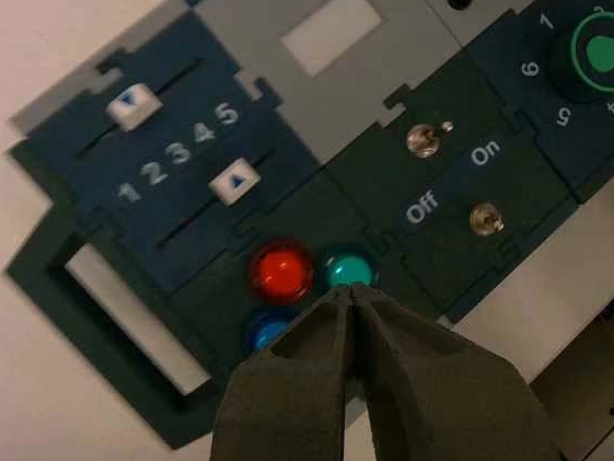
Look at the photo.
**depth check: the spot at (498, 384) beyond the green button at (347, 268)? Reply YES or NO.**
NO

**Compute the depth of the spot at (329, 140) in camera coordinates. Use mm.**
239 mm

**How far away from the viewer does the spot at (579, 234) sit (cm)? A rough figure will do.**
34 cm

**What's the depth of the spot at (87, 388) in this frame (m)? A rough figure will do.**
0.29 m

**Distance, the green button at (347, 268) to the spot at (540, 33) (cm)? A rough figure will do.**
17 cm

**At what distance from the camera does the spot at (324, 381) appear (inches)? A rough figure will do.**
3 in

